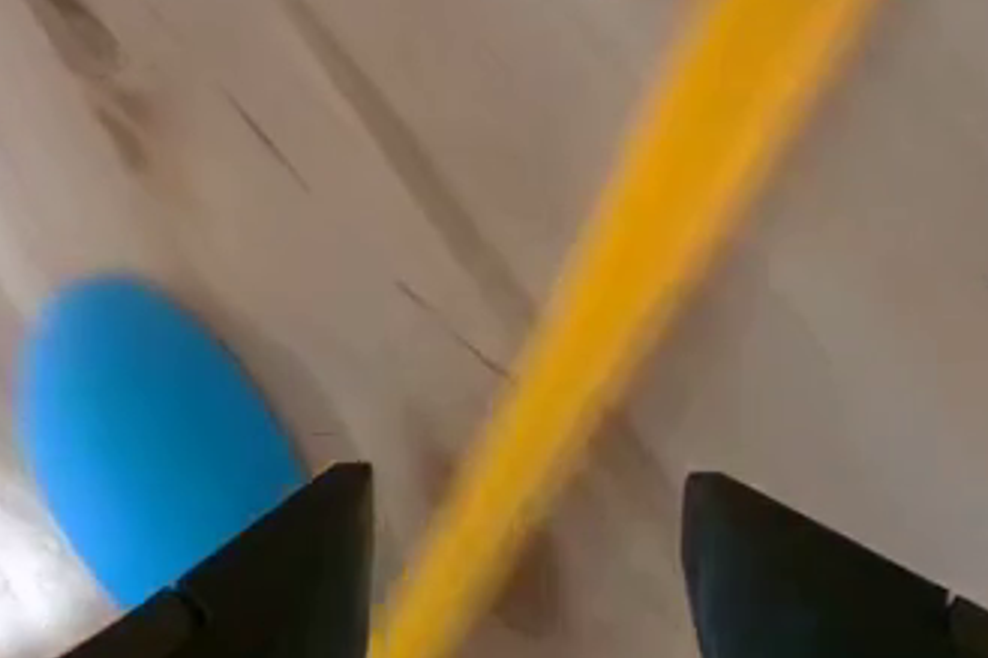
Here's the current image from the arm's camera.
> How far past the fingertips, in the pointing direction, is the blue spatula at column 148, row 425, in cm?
6.5 centimeters
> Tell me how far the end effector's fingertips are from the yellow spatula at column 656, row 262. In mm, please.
45 millimeters
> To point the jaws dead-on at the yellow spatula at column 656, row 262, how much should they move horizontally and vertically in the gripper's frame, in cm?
2.0 centimeters right; 2.2 centimeters up
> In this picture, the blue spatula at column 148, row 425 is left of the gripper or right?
left
